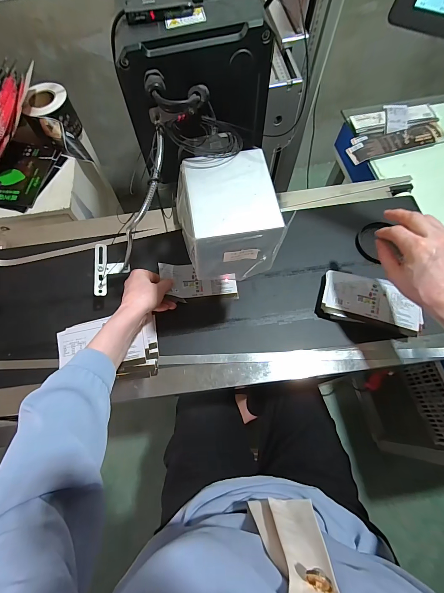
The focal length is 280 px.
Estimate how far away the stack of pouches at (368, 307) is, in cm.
51.8
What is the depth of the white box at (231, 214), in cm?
34.6
